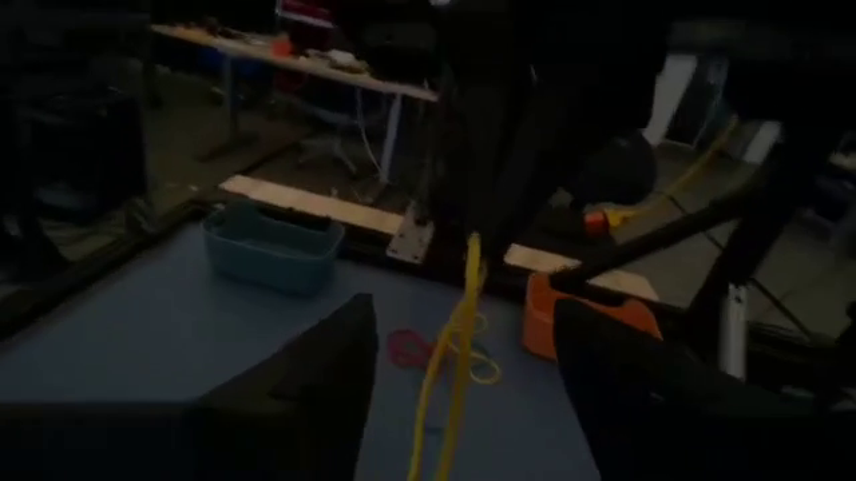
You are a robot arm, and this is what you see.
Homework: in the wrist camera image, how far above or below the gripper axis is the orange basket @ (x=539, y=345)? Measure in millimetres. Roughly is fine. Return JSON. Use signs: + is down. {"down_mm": 224}
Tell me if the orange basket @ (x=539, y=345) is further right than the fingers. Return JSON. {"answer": true}
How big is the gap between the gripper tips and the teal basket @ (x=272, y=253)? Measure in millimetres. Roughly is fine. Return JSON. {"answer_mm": 413}
